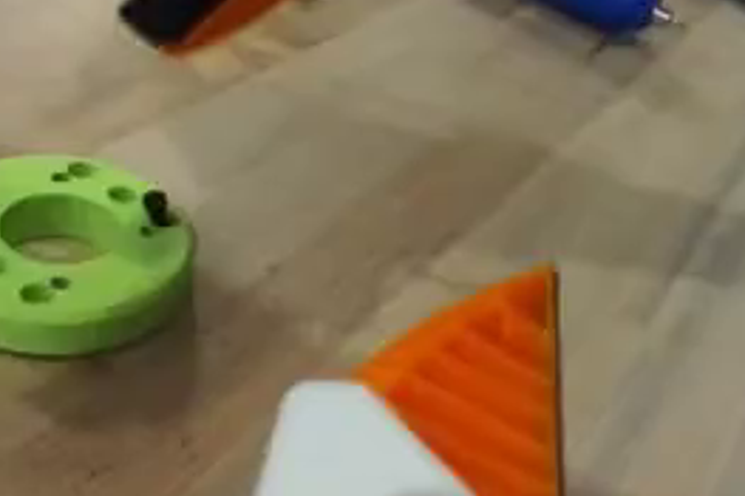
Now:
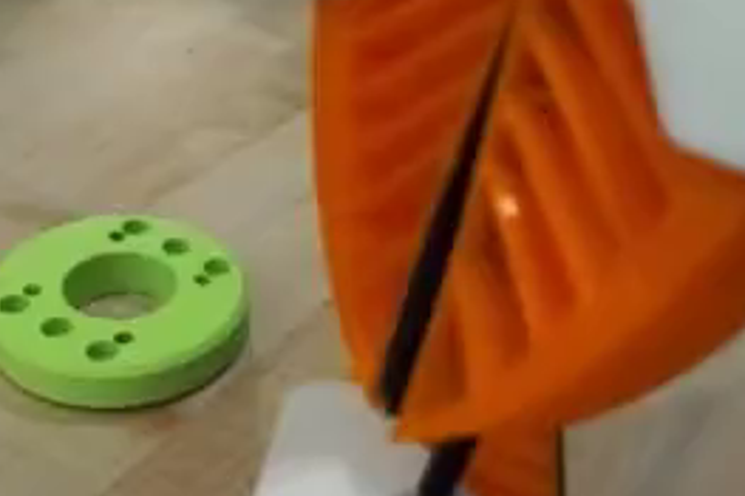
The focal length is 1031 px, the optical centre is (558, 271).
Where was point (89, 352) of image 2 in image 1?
[22, 295]
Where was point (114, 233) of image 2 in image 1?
[57, 174]
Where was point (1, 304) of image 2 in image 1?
out of view
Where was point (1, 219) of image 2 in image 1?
out of view
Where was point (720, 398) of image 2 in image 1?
[662, 400]
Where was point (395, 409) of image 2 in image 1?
on the gripper
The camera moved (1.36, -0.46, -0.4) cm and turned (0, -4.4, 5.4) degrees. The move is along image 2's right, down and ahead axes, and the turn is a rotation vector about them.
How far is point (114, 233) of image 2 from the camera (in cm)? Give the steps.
In image 1: (57, 174)
Lens distortion: small
Corrected for the turn = (57, 174) rotated by (0, 4.4, -5.4) degrees = (145, 220)
Parallax in x = 145 - 114 = 31 px
Pixels from centre = 145 - 558 = -413 px
Depth = (focal length * move right - pixels from centre * move ahead) / parallax = (1031 * 1.36 - (-413) * (-0.4)) / 31 = (1402.16 - 165.2) / 31 = 1236.96 / 31 = 39.9 cm
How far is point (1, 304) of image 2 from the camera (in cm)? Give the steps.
In image 1: out of view, so can't triangulate
Depth ~ 35.4 cm
